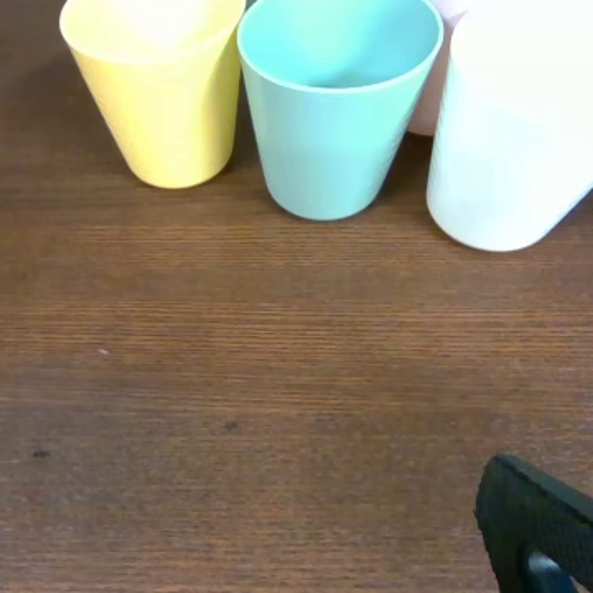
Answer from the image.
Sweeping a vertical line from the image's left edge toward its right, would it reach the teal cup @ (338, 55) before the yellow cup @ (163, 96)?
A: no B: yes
A
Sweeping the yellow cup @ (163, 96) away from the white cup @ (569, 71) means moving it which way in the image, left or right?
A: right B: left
B
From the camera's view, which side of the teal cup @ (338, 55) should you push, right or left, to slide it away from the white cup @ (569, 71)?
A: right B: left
A
